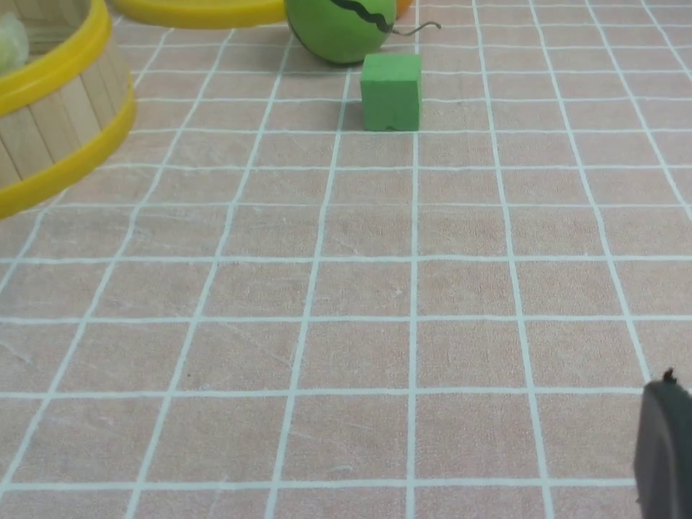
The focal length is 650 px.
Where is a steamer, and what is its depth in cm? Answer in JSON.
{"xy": [33, 136], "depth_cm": 33.5}
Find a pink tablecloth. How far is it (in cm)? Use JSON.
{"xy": [458, 287], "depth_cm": 30.5}
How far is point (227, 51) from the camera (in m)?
0.481
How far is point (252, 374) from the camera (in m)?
0.268
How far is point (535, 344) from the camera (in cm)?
28.0
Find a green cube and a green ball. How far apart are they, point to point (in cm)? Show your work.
Green cube: pixel (390, 91), depth ≈ 38.7 cm
Green ball: pixel (339, 28), depth ≈ 43.0 cm
Difference across the image ≈ 6.4 cm
Depth difference = 43.0 − 38.7 = 4.3 cm
Straight-line distance = √(difference across the image² + depth difference²) = √(6.4² + 4.3²) = 7.7 cm
